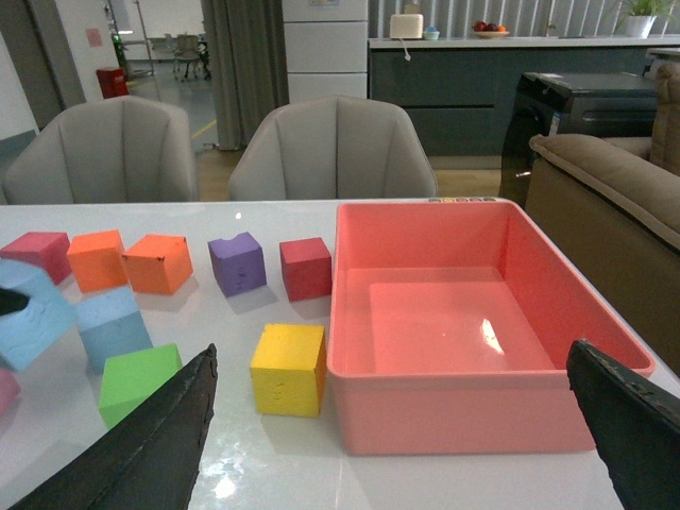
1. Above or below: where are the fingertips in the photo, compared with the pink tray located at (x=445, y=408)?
Above.
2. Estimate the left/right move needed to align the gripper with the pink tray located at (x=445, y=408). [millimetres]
72mm right.
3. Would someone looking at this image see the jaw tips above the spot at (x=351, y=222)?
No.
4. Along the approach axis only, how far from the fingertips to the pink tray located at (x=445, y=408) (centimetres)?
14.9cm.
